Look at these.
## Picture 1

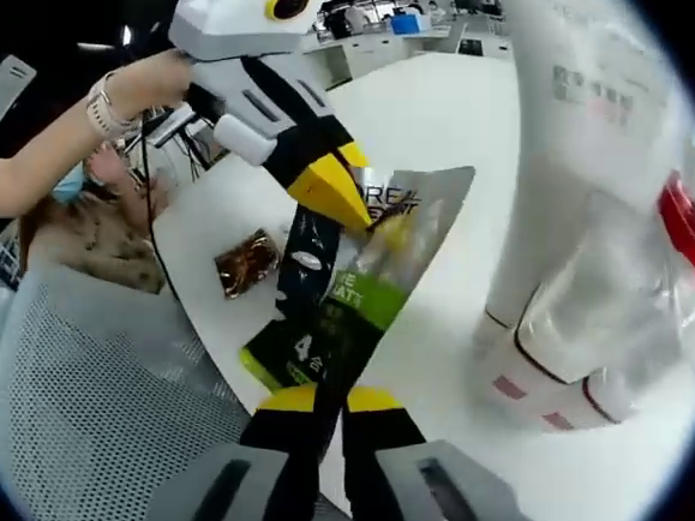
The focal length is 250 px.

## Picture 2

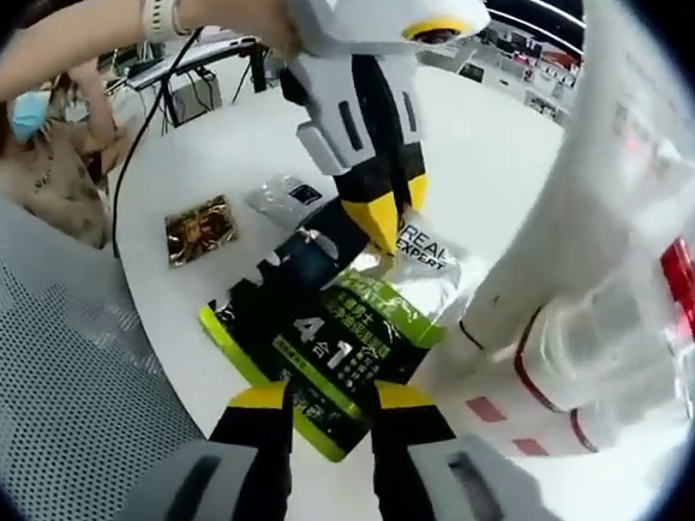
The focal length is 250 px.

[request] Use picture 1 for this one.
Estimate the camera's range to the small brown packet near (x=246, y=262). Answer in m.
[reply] About 0.223 m.
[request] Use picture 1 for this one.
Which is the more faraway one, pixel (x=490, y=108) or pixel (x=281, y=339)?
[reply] Pixel (x=490, y=108).
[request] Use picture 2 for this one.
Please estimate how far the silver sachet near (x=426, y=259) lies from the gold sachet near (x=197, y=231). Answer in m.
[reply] About 0.179 m.
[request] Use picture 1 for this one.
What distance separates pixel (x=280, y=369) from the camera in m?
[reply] About 0.122 m.
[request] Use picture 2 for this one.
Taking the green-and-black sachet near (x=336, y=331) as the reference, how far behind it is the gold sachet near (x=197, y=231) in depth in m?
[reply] About 0.045 m.
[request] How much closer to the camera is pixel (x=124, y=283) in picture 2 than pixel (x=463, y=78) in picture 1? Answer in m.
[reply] 0.281 m.
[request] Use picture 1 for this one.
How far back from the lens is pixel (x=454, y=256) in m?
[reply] About 0.169 m.
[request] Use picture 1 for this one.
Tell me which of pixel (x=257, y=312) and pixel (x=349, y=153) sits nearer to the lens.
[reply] Pixel (x=349, y=153).
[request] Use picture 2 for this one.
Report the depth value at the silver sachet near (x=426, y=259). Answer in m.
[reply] About 0.169 m.
